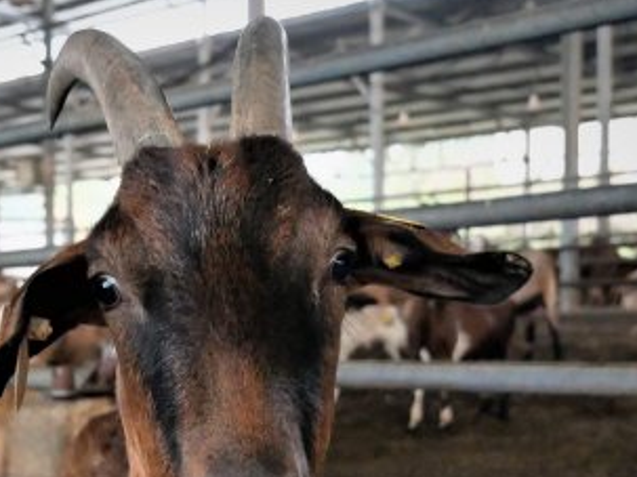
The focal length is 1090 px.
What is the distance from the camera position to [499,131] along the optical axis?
32416 millimetres

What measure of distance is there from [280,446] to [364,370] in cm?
147

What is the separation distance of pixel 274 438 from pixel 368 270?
62 cm

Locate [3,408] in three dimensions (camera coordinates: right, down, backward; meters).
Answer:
(-1.70, 0.92, -5.70)

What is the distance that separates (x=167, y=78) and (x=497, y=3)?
294 inches

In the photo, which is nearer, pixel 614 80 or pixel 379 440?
pixel 379 440

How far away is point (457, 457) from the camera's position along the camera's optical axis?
24.1 feet

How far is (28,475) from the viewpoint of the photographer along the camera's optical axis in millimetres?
3614

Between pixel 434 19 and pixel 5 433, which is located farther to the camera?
pixel 434 19

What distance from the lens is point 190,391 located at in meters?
1.58

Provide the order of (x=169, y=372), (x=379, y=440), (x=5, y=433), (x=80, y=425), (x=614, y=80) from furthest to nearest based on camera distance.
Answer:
(x=614, y=80)
(x=379, y=440)
(x=5, y=433)
(x=80, y=425)
(x=169, y=372)

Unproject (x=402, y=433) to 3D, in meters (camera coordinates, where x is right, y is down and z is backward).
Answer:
(0.67, 1.57, -8.74)

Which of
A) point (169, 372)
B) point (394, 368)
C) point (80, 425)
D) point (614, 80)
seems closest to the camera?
point (169, 372)

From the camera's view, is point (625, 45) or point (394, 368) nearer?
point (394, 368)

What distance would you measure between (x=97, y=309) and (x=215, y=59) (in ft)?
64.8

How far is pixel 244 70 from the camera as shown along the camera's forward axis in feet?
7.12

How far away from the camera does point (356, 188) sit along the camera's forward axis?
33.9 m

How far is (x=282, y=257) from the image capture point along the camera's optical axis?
5.64ft

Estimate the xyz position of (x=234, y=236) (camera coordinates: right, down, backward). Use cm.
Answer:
(-13, 0, -170)

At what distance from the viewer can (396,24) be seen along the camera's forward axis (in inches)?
851

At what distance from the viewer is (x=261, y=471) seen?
1.43 metres

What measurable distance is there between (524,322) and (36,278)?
10971 millimetres

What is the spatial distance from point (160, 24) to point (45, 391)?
17621 mm
